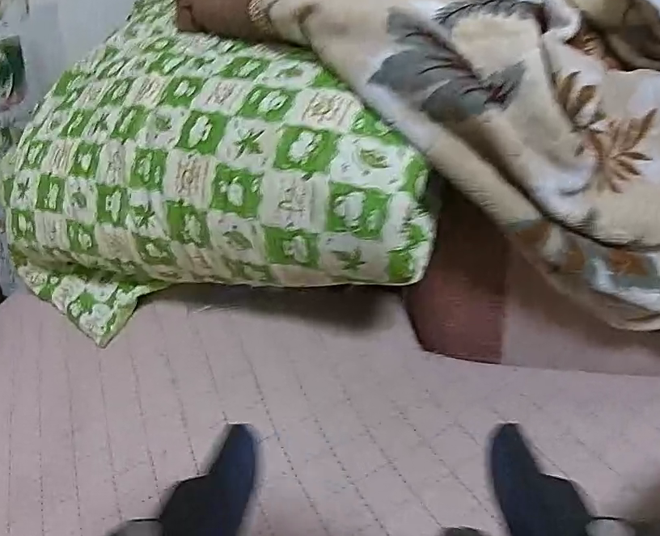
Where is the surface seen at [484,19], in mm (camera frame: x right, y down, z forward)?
(153, -262, 455)

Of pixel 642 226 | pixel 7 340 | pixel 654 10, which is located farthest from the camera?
pixel 7 340

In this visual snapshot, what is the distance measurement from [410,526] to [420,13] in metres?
0.410

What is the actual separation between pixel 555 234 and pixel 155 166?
1.093 ft

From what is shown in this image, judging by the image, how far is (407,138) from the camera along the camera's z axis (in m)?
0.367

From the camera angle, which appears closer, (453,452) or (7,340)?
(453,452)

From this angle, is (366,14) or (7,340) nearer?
(366,14)

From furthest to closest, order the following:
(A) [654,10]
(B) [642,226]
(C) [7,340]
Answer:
(C) [7,340] > (A) [654,10] > (B) [642,226]

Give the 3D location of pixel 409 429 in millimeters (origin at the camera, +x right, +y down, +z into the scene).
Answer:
(63, 129, 380)

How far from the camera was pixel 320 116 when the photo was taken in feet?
1.206

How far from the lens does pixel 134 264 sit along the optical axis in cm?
46.3

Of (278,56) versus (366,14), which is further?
(278,56)

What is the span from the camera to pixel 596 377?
41.5 cm

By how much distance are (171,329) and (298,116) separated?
25.2 cm

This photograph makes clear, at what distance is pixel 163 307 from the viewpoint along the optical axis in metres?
0.517

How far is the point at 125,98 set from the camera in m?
0.448

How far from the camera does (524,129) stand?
0.371 metres

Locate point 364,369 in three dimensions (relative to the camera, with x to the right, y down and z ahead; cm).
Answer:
(3.0, 9.1, 44.0)

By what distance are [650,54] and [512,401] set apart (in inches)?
15.82

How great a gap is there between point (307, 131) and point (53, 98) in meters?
0.384

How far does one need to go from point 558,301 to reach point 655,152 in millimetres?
173

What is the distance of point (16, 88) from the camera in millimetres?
684

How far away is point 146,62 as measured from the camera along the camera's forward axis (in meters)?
0.472
